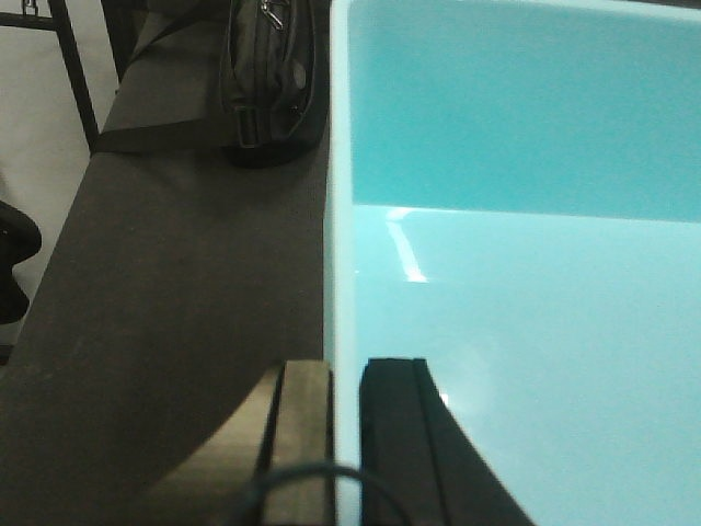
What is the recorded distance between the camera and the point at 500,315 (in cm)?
21.7

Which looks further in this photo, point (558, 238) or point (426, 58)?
point (558, 238)

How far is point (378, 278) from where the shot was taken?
0.722 feet

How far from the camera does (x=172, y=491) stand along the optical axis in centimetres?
7.5

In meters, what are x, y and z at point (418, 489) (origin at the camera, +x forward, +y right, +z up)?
(0.068, 0.010, -0.031)

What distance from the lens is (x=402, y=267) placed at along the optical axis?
0.224 metres

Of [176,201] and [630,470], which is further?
[176,201]

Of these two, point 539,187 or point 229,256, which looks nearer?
point 539,187

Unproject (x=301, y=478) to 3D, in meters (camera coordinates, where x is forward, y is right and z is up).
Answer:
(0.076, -0.005, -0.033)

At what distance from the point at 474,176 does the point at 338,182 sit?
12.5cm

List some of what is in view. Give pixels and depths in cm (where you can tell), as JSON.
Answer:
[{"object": "blue bin", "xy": [515, 121], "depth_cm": 19.9}, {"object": "black bag", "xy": [268, 78]}, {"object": "dark textured belt", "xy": [165, 308], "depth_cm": 50.8}]

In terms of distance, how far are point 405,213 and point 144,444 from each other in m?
0.364

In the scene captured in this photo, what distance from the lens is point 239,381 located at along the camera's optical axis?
584 mm

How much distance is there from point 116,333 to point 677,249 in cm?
45.4

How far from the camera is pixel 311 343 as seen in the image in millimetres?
636

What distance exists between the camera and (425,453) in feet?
0.242

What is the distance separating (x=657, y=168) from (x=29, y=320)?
0.523 m

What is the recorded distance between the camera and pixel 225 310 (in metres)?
0.523
